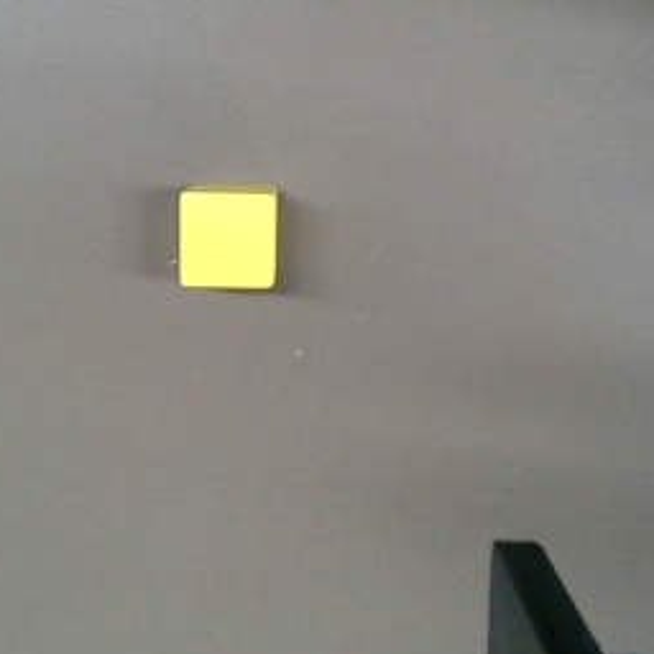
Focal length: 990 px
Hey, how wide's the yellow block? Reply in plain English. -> Close to 2.1 inches.
